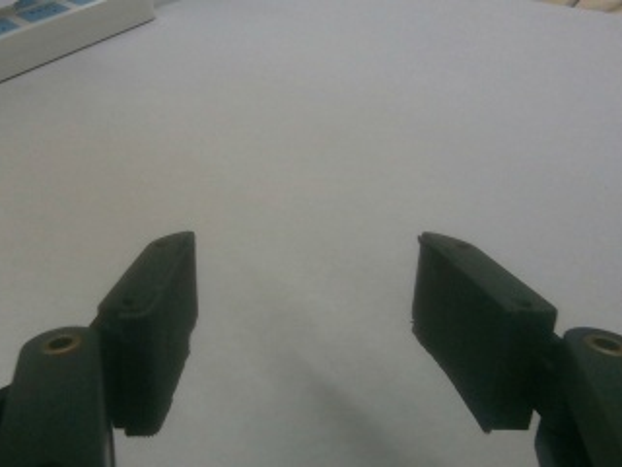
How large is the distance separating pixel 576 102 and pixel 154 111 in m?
0.258

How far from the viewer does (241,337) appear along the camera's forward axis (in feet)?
0.531

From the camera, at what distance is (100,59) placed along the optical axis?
0.309 m

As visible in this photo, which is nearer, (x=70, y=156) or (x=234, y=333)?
(x=234, y=333)

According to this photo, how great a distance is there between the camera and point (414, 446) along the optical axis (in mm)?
138

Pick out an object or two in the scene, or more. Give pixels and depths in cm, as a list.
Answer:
- power strip (41, 34): 30.2 cm

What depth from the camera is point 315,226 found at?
201 mm

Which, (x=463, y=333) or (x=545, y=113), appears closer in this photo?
(x=463, y=333)

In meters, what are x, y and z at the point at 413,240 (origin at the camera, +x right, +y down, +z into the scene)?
(0.045, 0.003, 0.195)

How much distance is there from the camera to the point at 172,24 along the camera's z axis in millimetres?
353

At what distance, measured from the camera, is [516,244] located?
0.637ft

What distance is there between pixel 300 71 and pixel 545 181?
17.0 centimetres

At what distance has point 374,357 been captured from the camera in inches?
6.22

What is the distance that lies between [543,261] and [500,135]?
0.294 ft

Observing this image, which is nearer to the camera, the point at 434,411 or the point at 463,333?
the point at 463,333

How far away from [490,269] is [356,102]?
0.669ft

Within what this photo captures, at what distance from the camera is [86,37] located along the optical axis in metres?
0.329

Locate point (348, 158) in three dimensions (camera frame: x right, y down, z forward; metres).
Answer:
(0.020, -0.041, 0.234)
